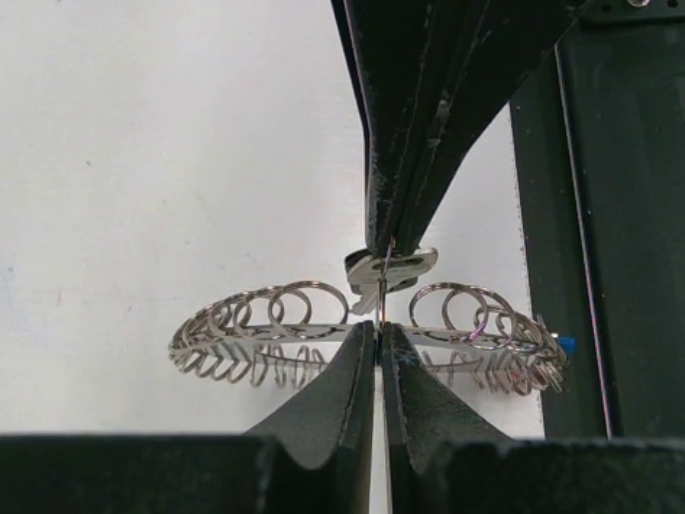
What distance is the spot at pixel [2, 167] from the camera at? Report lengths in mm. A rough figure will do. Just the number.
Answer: 366
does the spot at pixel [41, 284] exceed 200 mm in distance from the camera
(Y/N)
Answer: Y
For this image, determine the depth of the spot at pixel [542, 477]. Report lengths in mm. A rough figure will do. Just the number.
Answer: 31
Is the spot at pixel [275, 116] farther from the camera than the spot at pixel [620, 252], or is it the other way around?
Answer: spot at pixel [275, 116]
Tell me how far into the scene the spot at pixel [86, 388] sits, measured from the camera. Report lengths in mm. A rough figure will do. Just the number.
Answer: 317
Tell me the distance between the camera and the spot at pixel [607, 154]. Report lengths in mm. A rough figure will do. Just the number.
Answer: 319
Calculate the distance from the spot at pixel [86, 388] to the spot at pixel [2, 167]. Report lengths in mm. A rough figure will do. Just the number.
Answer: 154
